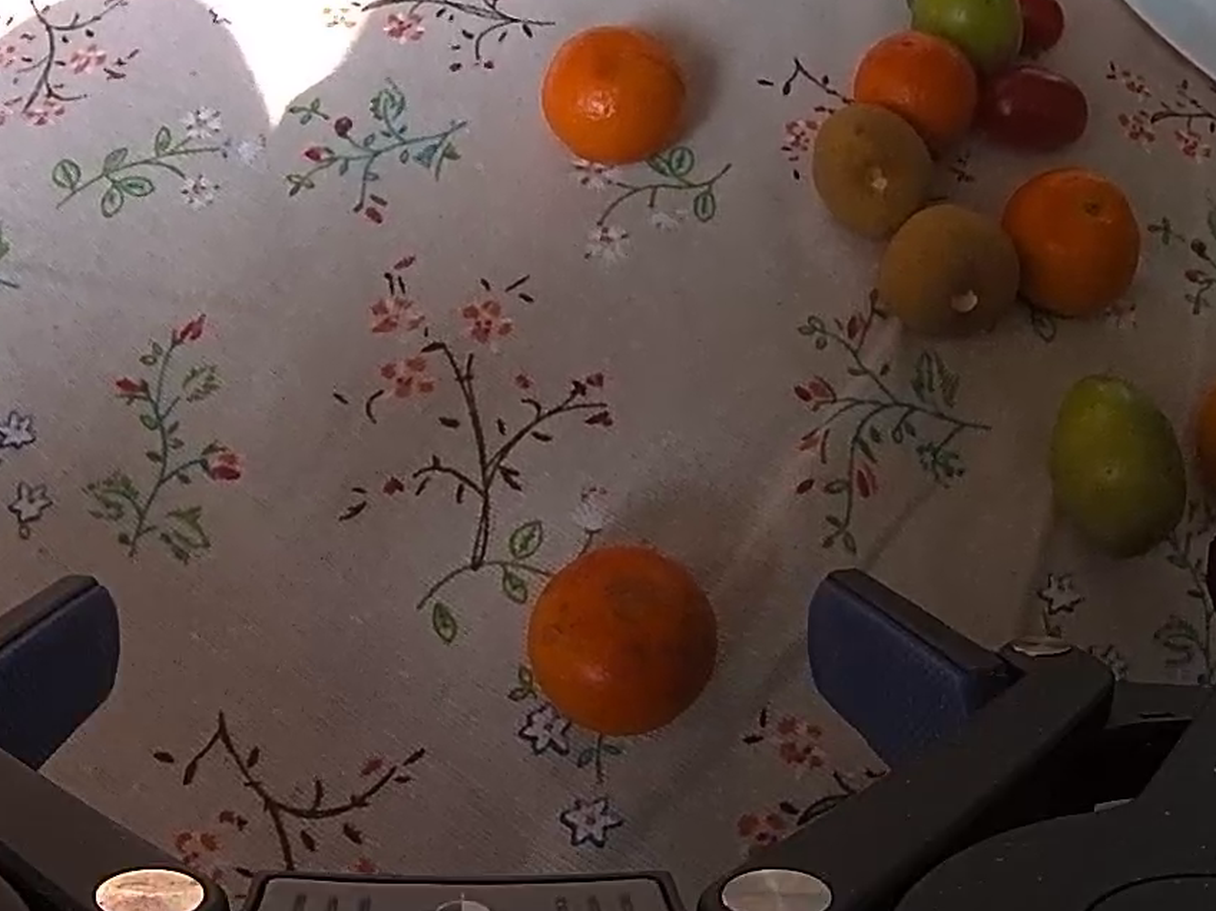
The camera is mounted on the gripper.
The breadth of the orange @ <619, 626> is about 30 mm.
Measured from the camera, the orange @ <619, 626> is 161 mm away.
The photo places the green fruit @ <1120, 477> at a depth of 170 mm.
